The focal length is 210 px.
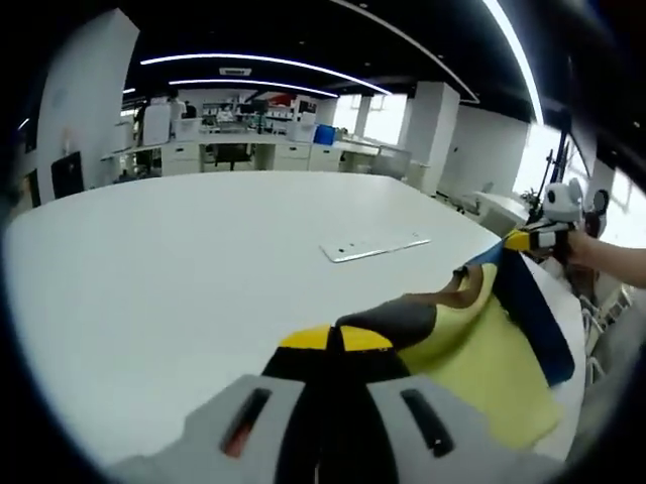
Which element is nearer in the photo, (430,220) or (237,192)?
(237,192)

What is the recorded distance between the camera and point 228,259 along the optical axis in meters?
0.305

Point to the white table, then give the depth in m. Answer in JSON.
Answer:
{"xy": [182, 272], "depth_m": 0.253}

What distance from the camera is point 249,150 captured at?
2.827 metres

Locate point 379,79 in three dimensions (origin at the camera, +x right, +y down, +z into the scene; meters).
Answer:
(1.227, -4.184, 4.431)

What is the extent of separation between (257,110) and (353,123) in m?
3.023

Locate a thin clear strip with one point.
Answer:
(374, 246)

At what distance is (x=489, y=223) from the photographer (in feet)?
6.640

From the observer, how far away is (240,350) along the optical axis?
0.183 metres

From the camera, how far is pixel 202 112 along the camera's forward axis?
4.549 metres

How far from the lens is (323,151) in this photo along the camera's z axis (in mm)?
2316

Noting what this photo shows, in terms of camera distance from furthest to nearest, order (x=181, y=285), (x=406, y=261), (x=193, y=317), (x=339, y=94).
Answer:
(x=339, y=94)
(x=406, y=261)
(x=181, y=285)
(x=193, y=317)

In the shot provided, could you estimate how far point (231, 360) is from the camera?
0.169 metres

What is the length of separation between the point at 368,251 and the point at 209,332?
307mm

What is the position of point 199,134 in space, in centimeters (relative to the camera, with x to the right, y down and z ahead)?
(-136.7, -104.1, 167.8)

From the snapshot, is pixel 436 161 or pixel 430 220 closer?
pixel 430 220

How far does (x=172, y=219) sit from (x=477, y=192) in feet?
9.022

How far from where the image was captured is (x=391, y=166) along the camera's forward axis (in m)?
2.633

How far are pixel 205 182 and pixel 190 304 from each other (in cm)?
53.2
